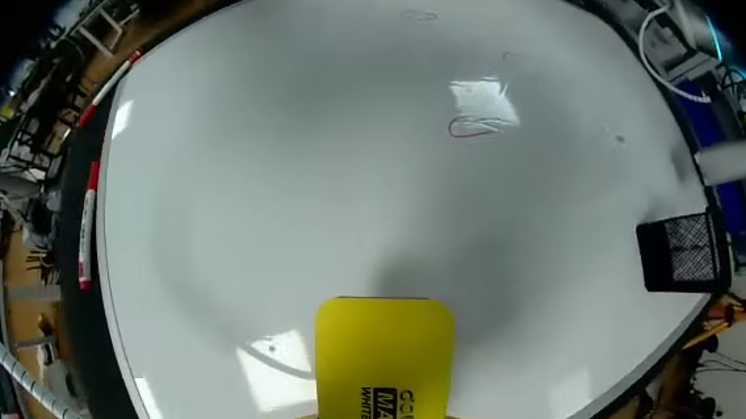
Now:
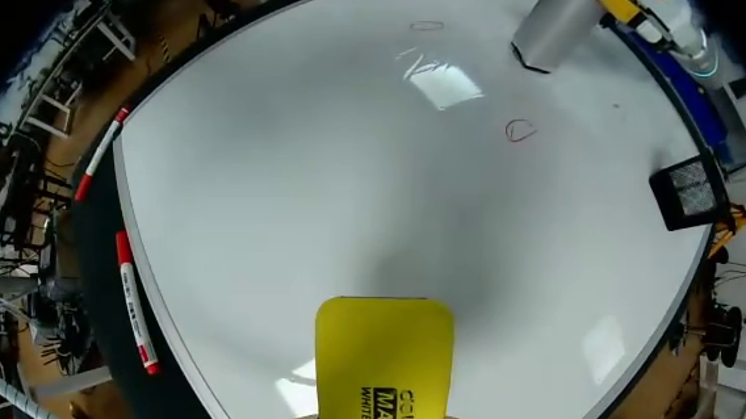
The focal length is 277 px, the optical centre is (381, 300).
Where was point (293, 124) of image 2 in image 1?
[241, 92]
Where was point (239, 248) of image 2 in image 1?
[162, 196]
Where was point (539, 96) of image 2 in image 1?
[514, 100]
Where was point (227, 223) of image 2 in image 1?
[162, 173]
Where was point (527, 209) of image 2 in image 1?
[441, 210]
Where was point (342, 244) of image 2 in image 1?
[232, 208]
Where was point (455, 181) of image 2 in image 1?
[361, 165]
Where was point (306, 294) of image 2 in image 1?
[193, 248]
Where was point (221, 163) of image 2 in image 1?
[177, 119]
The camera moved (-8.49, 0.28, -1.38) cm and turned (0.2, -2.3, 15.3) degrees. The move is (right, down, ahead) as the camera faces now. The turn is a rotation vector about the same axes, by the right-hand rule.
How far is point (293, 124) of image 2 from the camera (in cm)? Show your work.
Match in image 1: (241, 92)
Lens distortion: too large to triangulate
Depth by eye ≈ 18.5 cm
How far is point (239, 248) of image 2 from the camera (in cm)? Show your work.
Match in image 1: (162, 196)
Lens distortion: too large to triangulate
Depth by eye ≈ 18.5 cm
